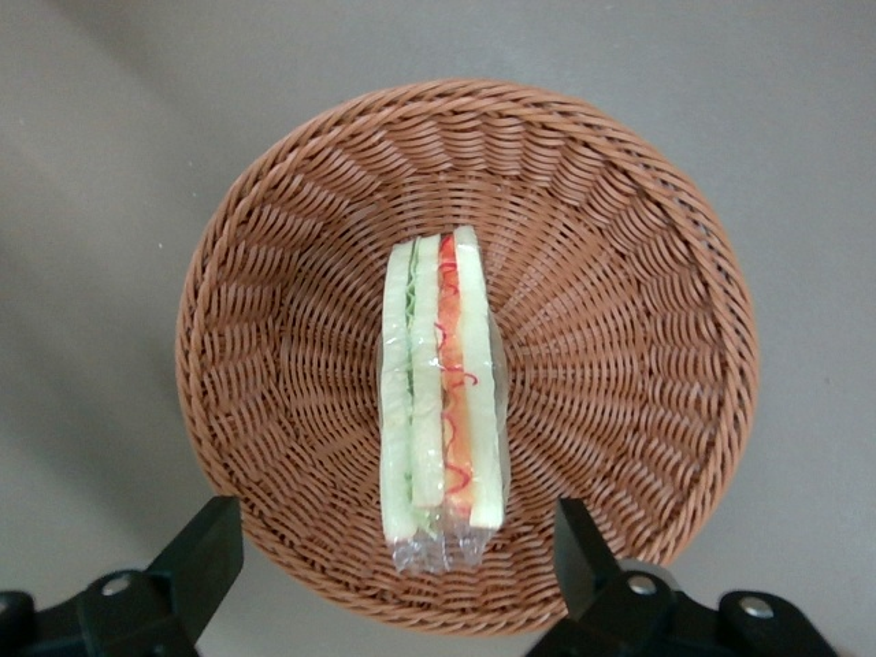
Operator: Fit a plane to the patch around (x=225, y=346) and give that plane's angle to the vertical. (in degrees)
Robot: 31 deg
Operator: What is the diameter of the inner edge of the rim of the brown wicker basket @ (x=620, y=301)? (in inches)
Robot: 10.7 inches
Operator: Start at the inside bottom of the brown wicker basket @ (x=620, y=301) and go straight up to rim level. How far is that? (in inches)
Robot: 1.9 inches
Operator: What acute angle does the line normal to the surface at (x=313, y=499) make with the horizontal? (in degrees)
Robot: 32 deg
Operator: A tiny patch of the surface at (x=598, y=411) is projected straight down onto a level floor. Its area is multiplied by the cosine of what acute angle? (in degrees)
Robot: 3 deg
